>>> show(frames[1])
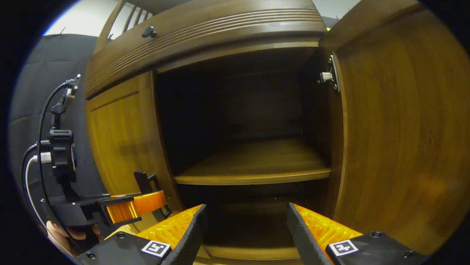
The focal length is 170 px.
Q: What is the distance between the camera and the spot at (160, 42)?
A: 22.9 cm
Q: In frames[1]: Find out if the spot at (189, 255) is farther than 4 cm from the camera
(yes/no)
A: yes
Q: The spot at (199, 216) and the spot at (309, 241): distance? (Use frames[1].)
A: 9.6 cm
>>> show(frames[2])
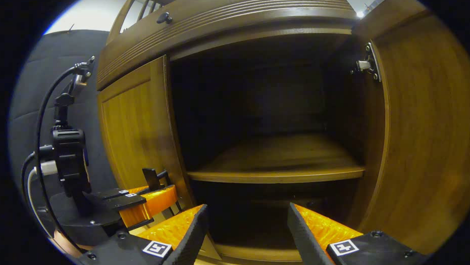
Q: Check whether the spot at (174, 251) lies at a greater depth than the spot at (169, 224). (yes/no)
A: no
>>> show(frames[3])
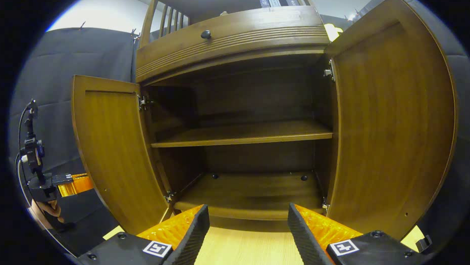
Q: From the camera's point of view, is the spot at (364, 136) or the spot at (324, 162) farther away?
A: the spot at (324, 162)
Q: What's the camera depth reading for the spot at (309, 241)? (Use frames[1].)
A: 7.3 cm
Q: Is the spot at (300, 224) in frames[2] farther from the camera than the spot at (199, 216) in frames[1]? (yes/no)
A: no
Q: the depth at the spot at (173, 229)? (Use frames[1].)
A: 9.3 cm
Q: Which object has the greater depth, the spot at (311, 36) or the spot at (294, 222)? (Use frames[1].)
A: the spot at (311, 36)
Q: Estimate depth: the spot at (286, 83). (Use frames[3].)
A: 61.2 cm
